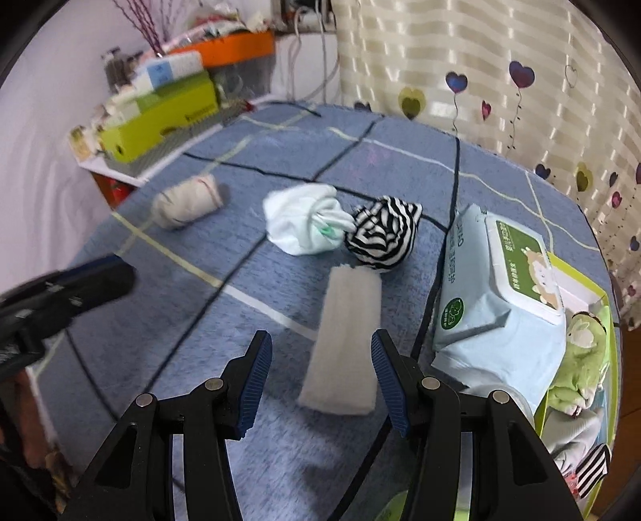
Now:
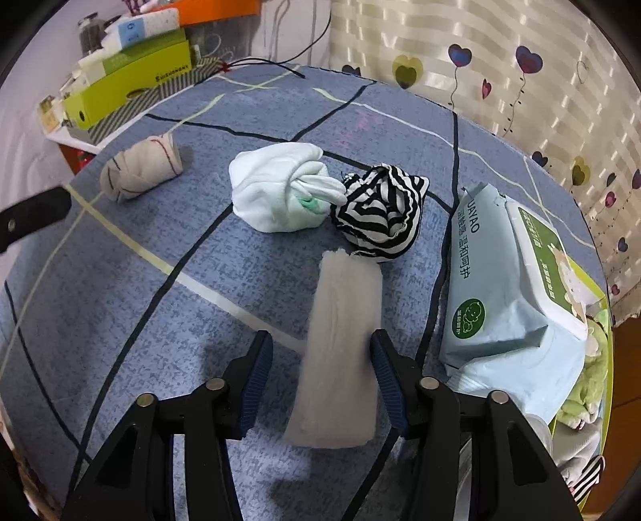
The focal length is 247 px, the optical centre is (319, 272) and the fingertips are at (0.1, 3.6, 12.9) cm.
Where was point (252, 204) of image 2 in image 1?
[283, 233]
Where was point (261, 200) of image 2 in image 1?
[290, 230]
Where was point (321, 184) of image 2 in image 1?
[335, 216]
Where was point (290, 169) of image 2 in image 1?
[311, 206]
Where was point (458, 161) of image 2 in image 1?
[457, 185]
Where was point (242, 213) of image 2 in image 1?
[275, 240]
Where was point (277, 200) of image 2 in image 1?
[302, 230]
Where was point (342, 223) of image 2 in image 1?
[352, 246]
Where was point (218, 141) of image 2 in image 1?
[251, 180]
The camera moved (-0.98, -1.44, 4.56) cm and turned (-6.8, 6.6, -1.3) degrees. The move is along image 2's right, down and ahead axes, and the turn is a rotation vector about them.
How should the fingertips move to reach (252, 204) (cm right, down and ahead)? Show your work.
Same point in image 1: (283, 233)
Lens distortion: small
Without the rotation = (283, 233) rotated by (6.8, -6.6, 1.3) degrees = (253, 200)
Disparity in y = 200 - 204 = -4 px, too small to triangulate
Depth: about 14.8 cm
Right of the camera: about -4.2 cm
Down from the camera: about -4.3 cm
Offset = (right, down, depth) - fingertips = (-4.2, -4.3, 14.8) - (0.1, 3.6, 12.9) = (-4.3, -7.9, 1.9) cm
If I closed now, would that point be between the fingertips? no
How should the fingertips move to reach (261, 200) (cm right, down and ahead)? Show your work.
Same point in image 1: (290, 230)
Lens distortion: small
Without the rotation = (290, 230) rotated by (6.8, -6.6, 1.3) degrees = (261, 197)
Disparity in y = 197 - 200 = -3 px, too small to triangulate
Depth: about 14.4 cm
Right of the camera: about -3.6 cm
Down from the camera: about -4.4 cm
Offset = (right, down, depth) - fingertips = (-3.6, -4.4, 14.4) - (0.1, 3.6, 12.9) = (-3.7, -8.0, 1.5) cm
If I closed now, would that point be between the fingertips? no
